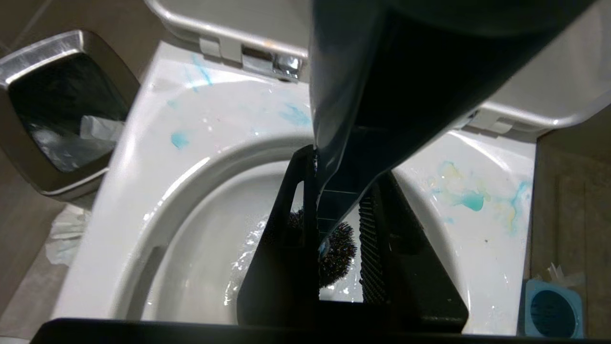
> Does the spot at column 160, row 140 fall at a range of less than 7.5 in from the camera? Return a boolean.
false
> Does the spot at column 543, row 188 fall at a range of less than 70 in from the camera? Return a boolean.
true
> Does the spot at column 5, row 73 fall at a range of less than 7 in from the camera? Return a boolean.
false
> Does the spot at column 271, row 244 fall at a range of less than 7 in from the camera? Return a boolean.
true
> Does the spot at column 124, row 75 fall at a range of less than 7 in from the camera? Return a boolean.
false
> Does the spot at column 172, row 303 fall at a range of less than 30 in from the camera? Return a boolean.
true
